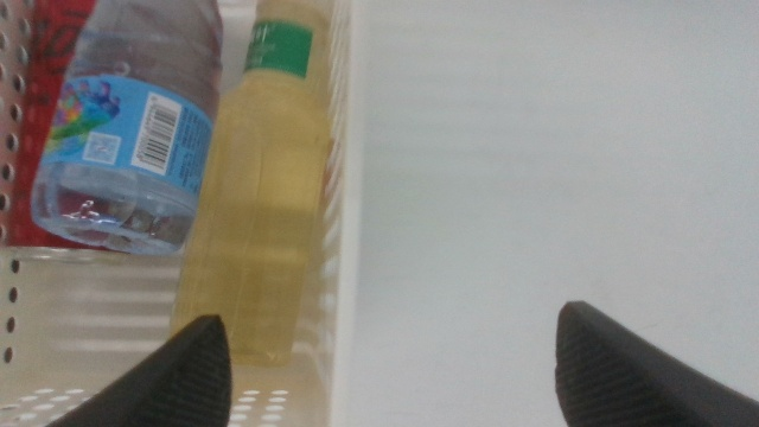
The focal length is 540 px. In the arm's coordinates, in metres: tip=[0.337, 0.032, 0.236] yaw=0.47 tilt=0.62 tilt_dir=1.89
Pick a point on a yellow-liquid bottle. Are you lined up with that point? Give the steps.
Yellow-liquid bottle: at (255, 202)
Going straight down, the gripper lands at: (360, 343)
Gap right in the image ≈ -0.050 m
Gap up in the image ≈ 0.066 m
Image right, in the arm's axes = (cos(yaw), sin(yaw)) = (cos(0.47), sin(0.47)) = (0.892, 0.453)
Image up, in the arm's axes = (-sin(yaw), cos(yaw)) = (-0.453, 0.892)
Move = gap right × image right + gap up × image up = -0.050 × (0.892, 0.453) + 0.066 × (-0.453, 0.892) = (-0.074, 0.036) m
Goal = tip + move = (0.337, 0.032) + (-0.074, 0.036) = (0.263, 0.068) m
Length of the move = √((-0.074)² + 0.036²) = 0.082 m
Lined up (within 0.02 m)? 0.082 ≥ 0.02, so no
